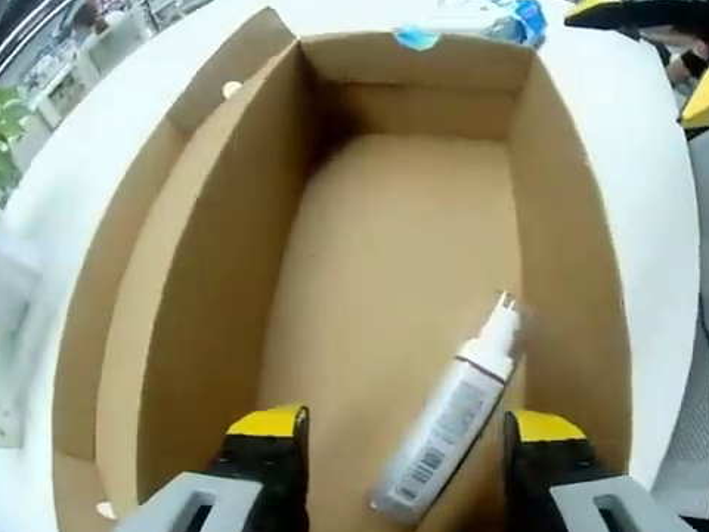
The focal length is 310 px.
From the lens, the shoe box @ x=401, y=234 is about 18.8cm away.
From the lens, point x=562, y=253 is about 11.8cm away.
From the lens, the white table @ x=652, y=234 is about 16.7cm away.
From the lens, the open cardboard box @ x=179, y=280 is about 10.5cm away.
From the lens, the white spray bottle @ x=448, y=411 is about 12.5cm away.
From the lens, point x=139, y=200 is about 21.3cm away.
